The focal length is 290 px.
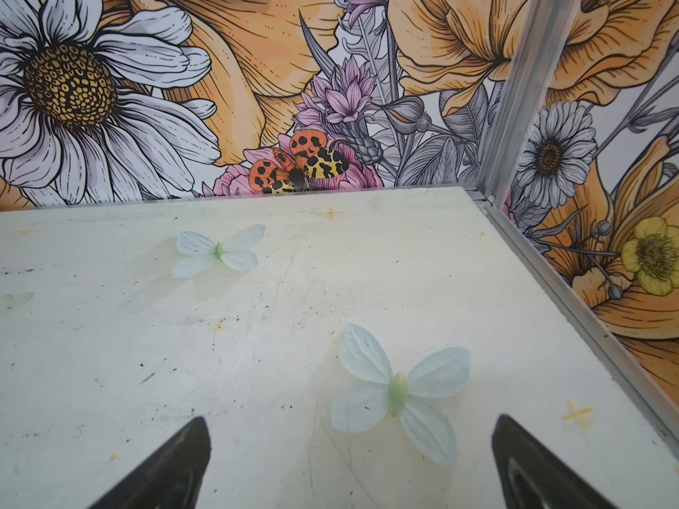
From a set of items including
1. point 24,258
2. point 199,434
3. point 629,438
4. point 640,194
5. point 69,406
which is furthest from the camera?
point 24,258

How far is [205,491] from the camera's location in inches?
6.42

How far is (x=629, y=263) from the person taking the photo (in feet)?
0.89

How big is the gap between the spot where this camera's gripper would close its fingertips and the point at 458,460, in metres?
0.12

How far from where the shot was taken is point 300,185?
1.522 feet

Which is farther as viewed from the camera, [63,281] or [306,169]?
[306,169]

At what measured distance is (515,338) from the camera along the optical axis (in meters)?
0.23

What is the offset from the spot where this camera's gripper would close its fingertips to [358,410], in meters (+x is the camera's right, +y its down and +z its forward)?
(0.011, 0.047, 0.102)

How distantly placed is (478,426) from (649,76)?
0.32m

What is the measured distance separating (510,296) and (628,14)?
0.886ft

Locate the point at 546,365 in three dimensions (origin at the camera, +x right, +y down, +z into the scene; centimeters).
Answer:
(16.3, 8.2, 21.4)

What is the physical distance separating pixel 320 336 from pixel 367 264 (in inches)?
3.84

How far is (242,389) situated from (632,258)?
37.3cm

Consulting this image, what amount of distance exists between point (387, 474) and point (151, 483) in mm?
145

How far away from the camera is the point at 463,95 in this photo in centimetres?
40.1

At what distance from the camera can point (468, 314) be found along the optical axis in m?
0.25

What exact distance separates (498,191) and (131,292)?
1.669 feet

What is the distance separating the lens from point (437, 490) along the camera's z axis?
0.16m

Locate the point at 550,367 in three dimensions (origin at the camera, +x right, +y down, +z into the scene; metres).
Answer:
(0.166, 0.083, 0.213)

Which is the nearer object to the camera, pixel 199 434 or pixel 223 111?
pixel 199 434

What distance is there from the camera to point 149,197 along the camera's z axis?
0.46 metres

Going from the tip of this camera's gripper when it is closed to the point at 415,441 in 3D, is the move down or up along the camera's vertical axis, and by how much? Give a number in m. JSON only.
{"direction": "down", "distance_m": 0.059}

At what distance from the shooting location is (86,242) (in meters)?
0.35

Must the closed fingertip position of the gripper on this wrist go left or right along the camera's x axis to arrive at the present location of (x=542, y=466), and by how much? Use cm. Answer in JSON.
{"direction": "right", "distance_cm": 4.7}

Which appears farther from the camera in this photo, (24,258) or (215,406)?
(24,258)

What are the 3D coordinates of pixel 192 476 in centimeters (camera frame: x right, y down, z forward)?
(-4.2, 6.0, 8.0)

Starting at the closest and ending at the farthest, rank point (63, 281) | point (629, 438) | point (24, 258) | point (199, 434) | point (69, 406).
point (199, 434) → point (629, 438) → point (69, 406) → point (63, 281) → point (24, 258)
